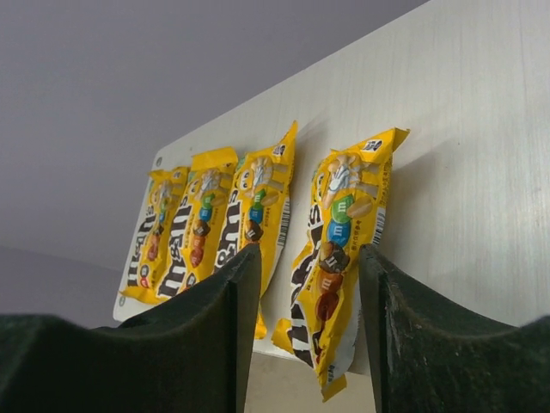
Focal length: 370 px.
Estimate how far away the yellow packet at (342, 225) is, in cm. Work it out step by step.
True size ≈ 10.1 cm
Edges: (308, 364), (363, 141)
Size in the image = √((363 - 308)² + (364 - 141)²) = 230 px
Distance = focal length × true size / size in the image = 370 × 10.1 / 230 = 16.2 cm
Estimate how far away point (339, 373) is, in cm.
14.8
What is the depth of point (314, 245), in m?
0.164
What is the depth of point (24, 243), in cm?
82.8
